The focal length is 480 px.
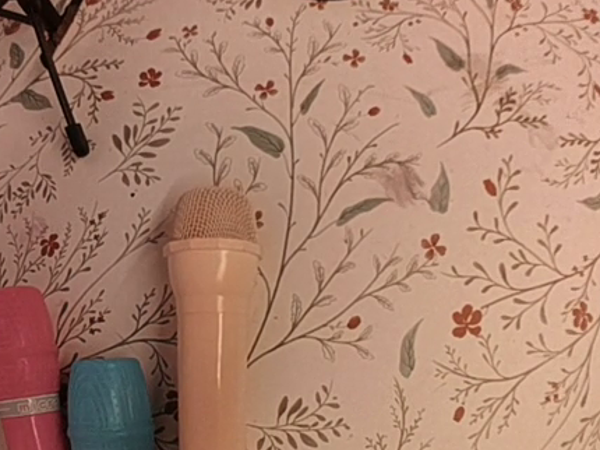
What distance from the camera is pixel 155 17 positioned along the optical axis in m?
0.32

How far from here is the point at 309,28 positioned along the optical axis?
309 mm

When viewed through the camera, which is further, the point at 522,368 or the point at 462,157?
the point at 462,157

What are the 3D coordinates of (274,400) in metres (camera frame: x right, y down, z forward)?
(-0.013, 0.092, 0.239)

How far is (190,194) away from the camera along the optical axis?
22.9cm

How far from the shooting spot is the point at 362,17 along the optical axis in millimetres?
312

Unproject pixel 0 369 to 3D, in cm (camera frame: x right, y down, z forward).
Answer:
(-15.3, 7.3, 20.2)

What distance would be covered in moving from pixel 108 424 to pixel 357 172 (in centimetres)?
19.2

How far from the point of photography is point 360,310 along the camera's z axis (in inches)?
9.97

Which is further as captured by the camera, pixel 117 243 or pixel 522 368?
pixel 117 243

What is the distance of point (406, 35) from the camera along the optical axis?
1.006ft

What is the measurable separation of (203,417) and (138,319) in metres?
0.07

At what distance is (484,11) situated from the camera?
31.5 cm

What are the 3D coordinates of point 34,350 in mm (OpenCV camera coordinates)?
(-137, 64, 213)

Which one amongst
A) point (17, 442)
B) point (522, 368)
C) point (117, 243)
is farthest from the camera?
point (117, 243)

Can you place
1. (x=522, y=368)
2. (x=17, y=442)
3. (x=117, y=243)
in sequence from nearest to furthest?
(x=17, y=442) → (x=522, y=368) → (x=117, y=243)

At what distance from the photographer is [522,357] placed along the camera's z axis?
24.4 cm

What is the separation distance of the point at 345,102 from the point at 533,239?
0.14m

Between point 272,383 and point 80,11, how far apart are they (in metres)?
0.31

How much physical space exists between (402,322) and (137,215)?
0.536 ft

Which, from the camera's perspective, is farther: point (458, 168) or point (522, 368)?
point (458, 168)

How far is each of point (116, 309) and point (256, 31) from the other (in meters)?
0.20

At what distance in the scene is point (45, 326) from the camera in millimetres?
226
